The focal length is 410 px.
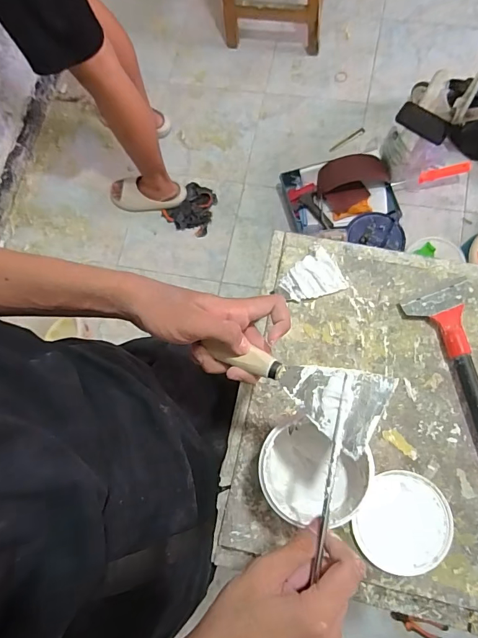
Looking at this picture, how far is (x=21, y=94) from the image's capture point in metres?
1.74

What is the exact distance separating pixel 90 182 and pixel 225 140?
0.56 meters

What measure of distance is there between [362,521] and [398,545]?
4.7 centimetres

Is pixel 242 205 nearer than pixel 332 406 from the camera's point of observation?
No

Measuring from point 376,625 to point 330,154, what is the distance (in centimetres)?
166.2

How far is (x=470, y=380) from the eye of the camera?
470 millimetres

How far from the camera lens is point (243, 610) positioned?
0.26m

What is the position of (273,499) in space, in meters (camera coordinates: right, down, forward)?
(0.035, 0.180, 0.384)

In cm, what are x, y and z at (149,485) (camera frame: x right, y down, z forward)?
(-7.8, 14.9, 35.3)

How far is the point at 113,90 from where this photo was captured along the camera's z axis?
4.028 ft

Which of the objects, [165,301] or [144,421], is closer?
[165,301]

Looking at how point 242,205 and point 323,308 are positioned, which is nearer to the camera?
point 323,308

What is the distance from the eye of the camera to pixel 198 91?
186.1 centimetres

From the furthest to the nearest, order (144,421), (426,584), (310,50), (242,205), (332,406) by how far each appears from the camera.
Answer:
1. (310,50)
2. (242,205)
3. (426,584)
4. (144,421)
5. (332,406)

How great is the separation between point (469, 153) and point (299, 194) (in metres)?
0.76

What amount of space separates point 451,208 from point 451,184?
110mm

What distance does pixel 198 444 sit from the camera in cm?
43.7

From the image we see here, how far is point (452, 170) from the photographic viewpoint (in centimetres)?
147.1

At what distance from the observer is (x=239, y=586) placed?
27.4cm

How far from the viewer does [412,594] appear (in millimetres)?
429

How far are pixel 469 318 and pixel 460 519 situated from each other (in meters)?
0.25

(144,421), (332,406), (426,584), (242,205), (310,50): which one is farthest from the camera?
(310,50)

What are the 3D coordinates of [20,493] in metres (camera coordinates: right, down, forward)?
(-0.131, 0.107, 0.246)
